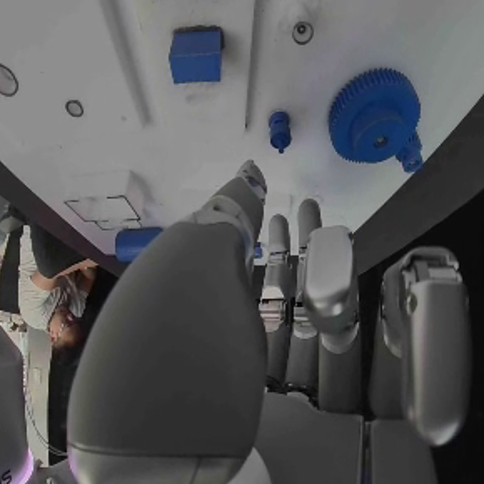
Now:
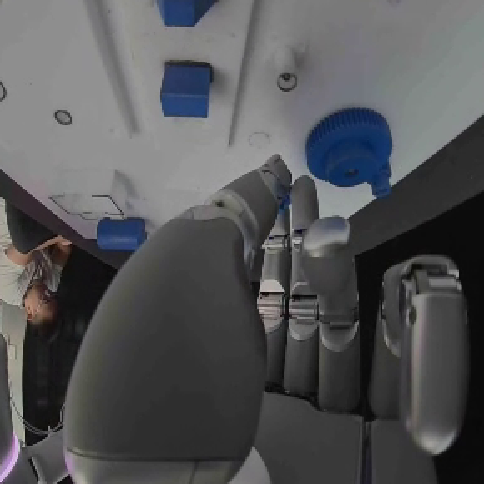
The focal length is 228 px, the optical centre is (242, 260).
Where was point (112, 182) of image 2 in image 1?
[127, 184]
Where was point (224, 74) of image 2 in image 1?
[236, 37]
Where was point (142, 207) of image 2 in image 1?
[160, 214]
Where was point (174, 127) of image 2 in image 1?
[187, 110]
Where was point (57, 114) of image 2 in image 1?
[68, 105]
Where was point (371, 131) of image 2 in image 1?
[397, 91]
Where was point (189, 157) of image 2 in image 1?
[206, 148]
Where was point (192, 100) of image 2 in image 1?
[203, 60]
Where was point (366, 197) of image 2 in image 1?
[397, 178]
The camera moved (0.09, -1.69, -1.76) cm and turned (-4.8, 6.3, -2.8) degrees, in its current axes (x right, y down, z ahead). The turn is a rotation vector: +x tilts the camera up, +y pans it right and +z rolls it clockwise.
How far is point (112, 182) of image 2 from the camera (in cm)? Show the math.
In image 1: (127, 184)
Lens distortion: too large to triangulate
Depth ~ 17.0 cm
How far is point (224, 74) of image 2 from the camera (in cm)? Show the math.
In image 1: (236, 37)
Lens distortion: too large to triangulate
Depth ~ 9.5 cm
